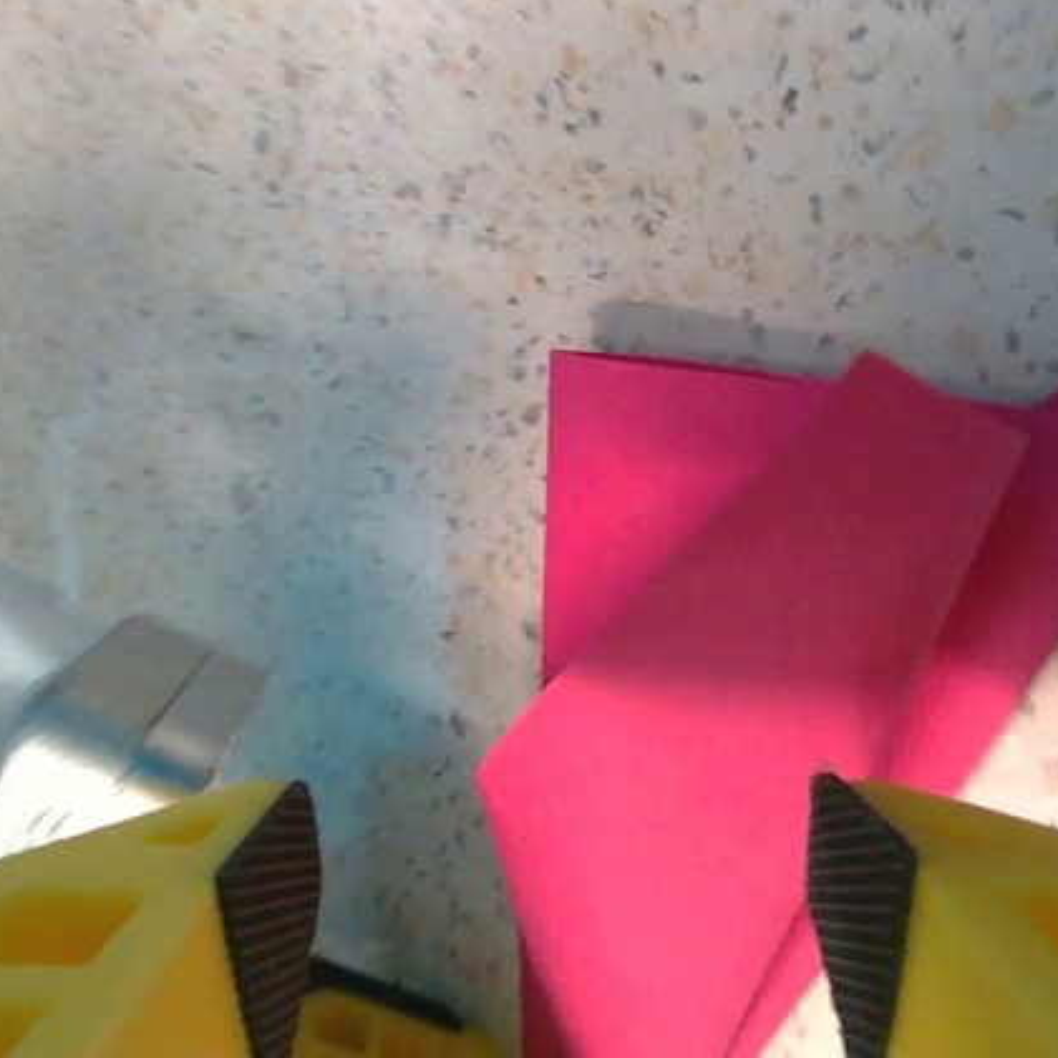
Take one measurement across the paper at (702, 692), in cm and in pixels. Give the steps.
True size ~ 4.0 cm
Edge pixels: (592, 634), (852, 772)
Size in the image = sqrt((852 - 592)**2 + (772 - 634)**2) = 294 px
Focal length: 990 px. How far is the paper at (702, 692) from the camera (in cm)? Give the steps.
Distance = focal length * true size / size in the image = 990 * 4.0 / 294 = 13.5 cm
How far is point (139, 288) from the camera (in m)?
0.229
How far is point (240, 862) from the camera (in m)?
0.074
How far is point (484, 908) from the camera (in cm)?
17.5
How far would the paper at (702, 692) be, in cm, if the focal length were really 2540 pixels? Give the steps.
Distance = focal length * true size / size in the image = 2540 * 4.0 / 294 = 34.6 cm
